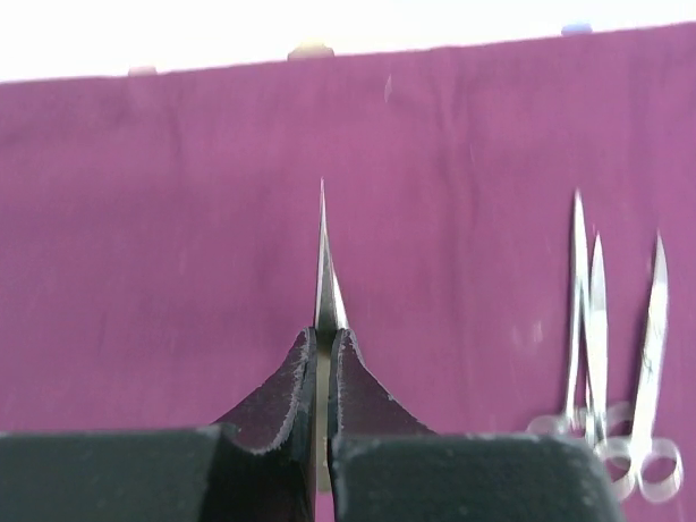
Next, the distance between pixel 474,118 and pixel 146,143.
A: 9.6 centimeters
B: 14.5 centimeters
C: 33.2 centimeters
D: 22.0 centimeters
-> B: 14.5 centimeters
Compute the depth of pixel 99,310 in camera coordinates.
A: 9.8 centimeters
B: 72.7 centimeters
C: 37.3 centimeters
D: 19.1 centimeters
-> D: 19.1 centimeters
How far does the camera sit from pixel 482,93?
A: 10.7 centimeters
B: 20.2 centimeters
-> B: 20.2 centimeters
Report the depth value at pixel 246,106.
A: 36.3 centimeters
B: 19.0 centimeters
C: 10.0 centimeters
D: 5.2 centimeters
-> B: 19.0 centimeters
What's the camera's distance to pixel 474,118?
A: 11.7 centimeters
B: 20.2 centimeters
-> B: 20.2 centimeters
